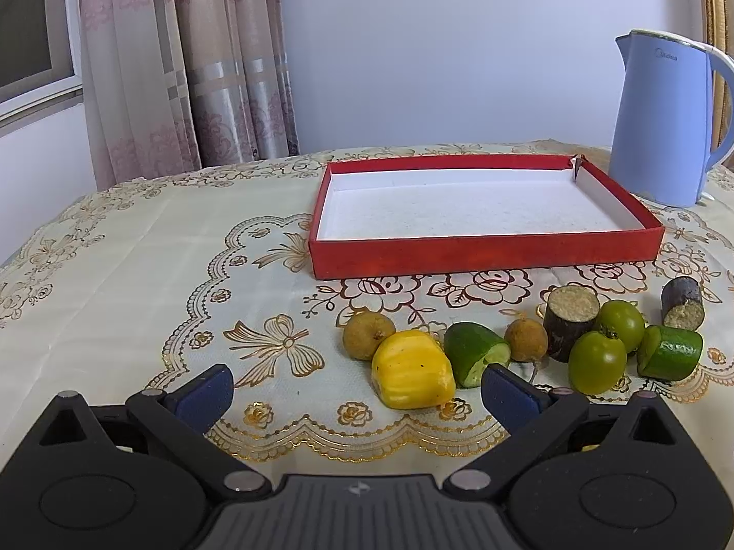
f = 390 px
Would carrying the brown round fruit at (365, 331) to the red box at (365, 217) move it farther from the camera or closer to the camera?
farther

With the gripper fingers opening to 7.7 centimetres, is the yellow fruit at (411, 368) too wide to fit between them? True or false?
false

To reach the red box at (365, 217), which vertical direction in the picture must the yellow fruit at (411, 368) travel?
up

